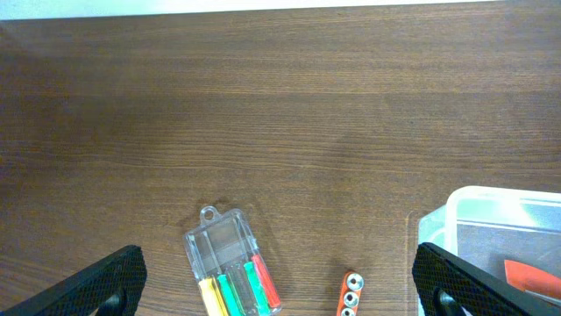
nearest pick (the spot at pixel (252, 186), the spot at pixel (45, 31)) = spot at pixel (252, 186)
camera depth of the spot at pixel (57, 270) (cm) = 32.9
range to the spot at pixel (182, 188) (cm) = 34.8
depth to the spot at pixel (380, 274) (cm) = 29.5
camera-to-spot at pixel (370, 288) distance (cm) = 29.1
